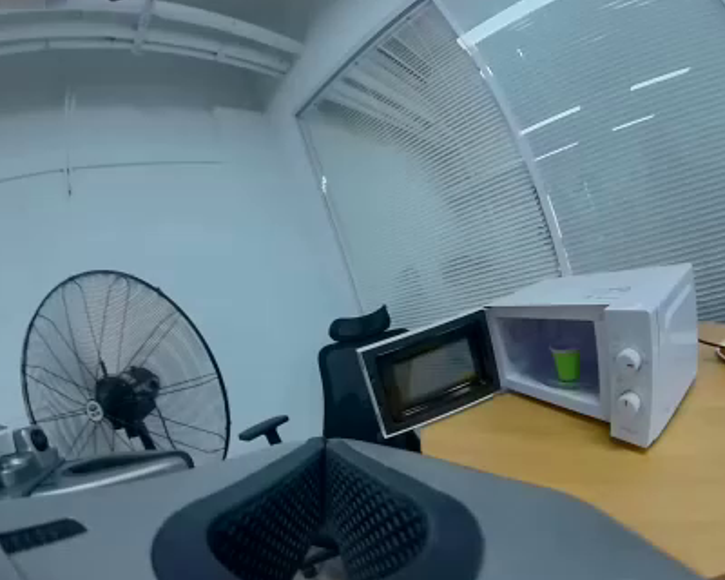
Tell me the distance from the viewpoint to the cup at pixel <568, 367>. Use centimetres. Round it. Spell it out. fifty-six centimetres
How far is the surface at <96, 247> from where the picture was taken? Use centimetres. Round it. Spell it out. ninety-two centimetres
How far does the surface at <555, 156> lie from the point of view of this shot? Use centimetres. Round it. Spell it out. ninety-one centimetres
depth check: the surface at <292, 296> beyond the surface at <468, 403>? yes
